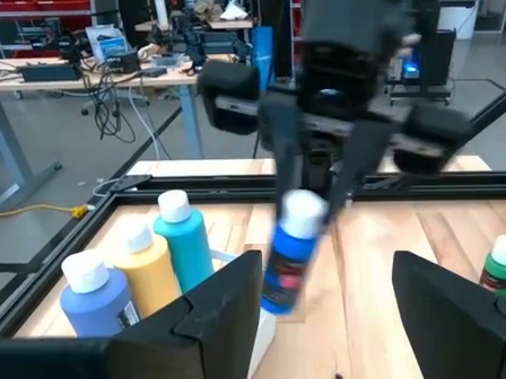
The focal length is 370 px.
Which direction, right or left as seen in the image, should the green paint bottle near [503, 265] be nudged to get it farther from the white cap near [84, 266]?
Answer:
right
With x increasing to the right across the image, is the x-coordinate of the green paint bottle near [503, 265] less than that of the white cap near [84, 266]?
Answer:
no
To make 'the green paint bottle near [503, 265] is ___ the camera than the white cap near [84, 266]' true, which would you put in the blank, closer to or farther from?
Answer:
farther from
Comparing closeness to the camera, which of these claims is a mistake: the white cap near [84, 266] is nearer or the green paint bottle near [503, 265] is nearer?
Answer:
the green paint bottle is nearer
